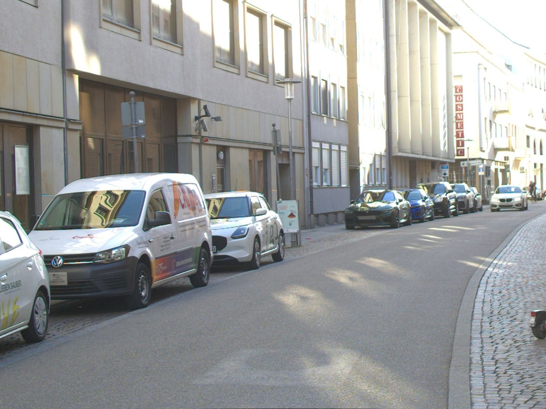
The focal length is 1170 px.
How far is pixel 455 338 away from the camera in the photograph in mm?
11555

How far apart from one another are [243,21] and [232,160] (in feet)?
14.2

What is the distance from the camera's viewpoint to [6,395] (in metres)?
9.13

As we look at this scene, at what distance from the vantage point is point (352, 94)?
4779cm

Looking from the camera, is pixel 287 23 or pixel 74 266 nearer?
pixel 74 266

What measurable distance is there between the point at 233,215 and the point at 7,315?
37.2ft

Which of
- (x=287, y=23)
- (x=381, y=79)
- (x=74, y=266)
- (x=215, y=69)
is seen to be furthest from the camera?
(x=381, y=79)

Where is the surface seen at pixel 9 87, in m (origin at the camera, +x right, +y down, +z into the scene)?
(-4.40, -1.95, 19.58)

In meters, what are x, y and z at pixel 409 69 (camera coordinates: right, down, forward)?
(7.21, -7.06, 61.54)

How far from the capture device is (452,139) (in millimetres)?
71859

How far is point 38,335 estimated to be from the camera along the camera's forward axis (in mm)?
12195

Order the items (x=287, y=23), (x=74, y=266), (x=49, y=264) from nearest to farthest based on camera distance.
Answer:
(x=49, y=264) → (x=74, y=266) → (x=287, y=23)

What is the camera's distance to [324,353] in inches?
418

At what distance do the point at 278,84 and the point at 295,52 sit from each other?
2602 mm

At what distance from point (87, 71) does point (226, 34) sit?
9664 millimetres

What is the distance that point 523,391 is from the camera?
885cm

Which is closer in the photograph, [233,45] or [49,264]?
[49,264]

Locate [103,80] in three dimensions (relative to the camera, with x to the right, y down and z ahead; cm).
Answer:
(-360, -263, 2491)

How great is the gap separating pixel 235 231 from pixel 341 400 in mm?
13029

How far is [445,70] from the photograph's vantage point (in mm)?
71809

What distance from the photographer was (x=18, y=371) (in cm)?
1030

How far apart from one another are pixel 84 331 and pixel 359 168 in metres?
35.9

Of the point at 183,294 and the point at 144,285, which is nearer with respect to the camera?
the point at 144,285
